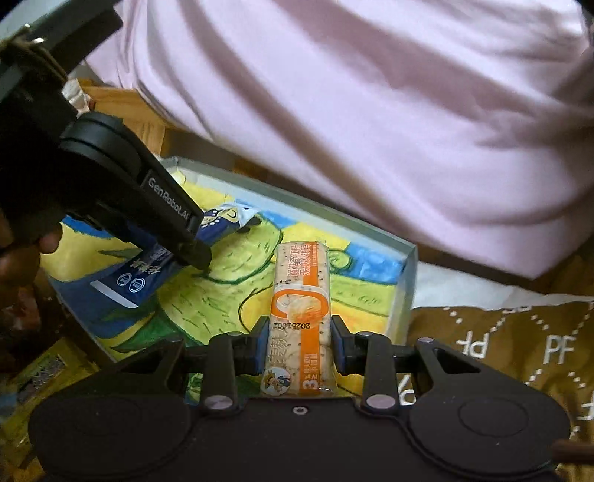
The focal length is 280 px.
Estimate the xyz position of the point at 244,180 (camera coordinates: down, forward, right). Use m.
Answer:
(-0.096, 0.336, -0.070)

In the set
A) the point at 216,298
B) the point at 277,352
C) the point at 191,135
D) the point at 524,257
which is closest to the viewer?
the point at 277,352

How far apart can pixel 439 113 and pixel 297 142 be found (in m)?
0.186

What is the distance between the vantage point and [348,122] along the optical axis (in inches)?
11.23

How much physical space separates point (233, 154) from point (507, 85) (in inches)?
15.17

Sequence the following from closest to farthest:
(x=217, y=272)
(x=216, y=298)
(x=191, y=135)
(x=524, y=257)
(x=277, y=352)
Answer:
(x=277, y=352) → (x=216, y=298) → (x=217, y=272) → (x=524, y=257) → (x=191, y=135)

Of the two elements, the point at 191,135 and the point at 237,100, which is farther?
the point at 191,135

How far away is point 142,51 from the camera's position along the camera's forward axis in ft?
1.106

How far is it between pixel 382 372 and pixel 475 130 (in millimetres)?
351

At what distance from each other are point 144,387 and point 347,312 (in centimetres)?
19.2

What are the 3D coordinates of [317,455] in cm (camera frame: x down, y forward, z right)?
(3.7, 4.1, 0.3)

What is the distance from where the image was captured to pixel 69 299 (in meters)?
0.163

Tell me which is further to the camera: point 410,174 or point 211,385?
point 410,174

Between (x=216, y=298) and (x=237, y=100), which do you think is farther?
(x=237, y=100)

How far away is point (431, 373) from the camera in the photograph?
0.066 meters

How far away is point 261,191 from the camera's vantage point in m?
0.335

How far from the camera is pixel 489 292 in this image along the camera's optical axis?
0.819 feet

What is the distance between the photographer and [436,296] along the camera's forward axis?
247mm

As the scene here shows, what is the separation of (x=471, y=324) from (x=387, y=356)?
0.187m

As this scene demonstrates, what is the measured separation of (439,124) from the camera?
0.287 metres

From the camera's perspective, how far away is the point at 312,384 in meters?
0.107

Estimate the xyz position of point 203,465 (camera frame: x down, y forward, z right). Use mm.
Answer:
(37, 37, -17)

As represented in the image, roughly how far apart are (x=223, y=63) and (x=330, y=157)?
0.195 metres
